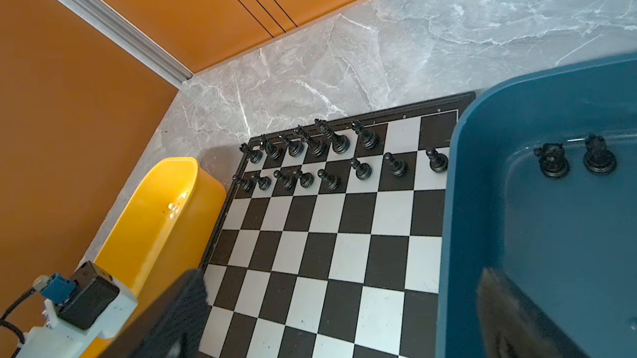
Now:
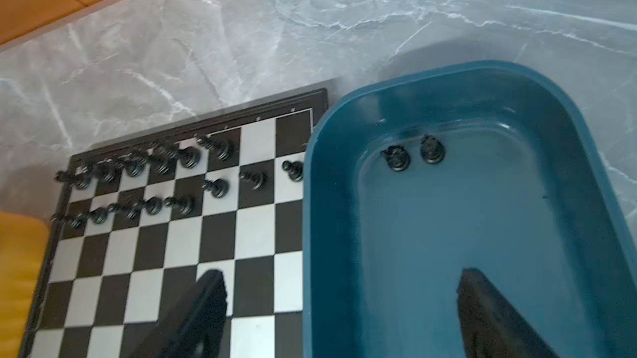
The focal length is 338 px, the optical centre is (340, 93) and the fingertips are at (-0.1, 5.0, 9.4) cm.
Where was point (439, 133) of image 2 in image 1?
[609, 141]
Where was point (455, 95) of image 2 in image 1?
[635, 94]
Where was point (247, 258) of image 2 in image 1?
[383, 235]
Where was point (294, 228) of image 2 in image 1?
[434, 215]
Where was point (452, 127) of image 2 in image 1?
[627, 136]
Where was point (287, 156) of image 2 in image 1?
[430, 149]
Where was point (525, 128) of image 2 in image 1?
out of view
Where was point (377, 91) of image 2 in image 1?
[537, 80]
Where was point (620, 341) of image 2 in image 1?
out of view
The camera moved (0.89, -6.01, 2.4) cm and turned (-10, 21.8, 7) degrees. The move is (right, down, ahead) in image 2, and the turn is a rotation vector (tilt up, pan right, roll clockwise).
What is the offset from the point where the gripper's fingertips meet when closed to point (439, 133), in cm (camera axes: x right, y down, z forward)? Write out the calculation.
Match in image 1: (609, 141)
Lens distortion: small
Corrected for the turn = (609, 141) rotated by (10, -21.8, -7) degrees = (441, 58)
Disparity in y = 58 - 133 = -75 px
Pixels from centre = 58 - 93 = -35 px
Depth = (focal length * move down - pixels from centre * move ahead) / disparity = (338 * (-6.01) - (-35) * 2.4) / (-75) = (-2031.38 - (-84)) / (-75) = -1947.38 / (-75) = 26.0 cm
Right of the camera ~ 7.7 cm
Down from the camera ~ 2.9 cm
From the fingertips = (right, down, depth) - fingertips = (7.7, 2.9, 26.0) - (-0.1, 5.0, 9.4) = (7.8, -2.1, 16.6) cm
Would closing now pinch that exact spot? no
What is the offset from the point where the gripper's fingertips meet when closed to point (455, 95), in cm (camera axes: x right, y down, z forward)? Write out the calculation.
Match in image 1: (635, 94)
Lens distortion: small
Corrected for the turn = (635, 94) rotated by (10, -21.8, -7) degrees = (457, 17)
Disparity in y = 17 - 95 = -78 px
Pixels from centre = 17 - 93 = -76 px
Depth = (focal length * move down - pixels from centre * move ahead) / disparity = (338 * (-6.01) - (-76) * 2.4) / (-78) = (-2031.38 - (-182.4)) / (-78) = -1848.98 / (-78) = 23.7 cm
Right of the camera = (x - centre x) * depth / focal length = (455 - 340) * 23.7 / 338 = 8.1 cm
Down from the camera = (y - centre y) * depth / focal length = (95 - 93) * 23.7 / 338 = 0.1 cm
From the fingertips = (right, down, depth) - fingertips = (8.1, 0.1, 23.7) - (-0.1, 5.0, 9.4) = (8.2, -4.9, 14.3) cm
Would closing now pinch that exact spot? no
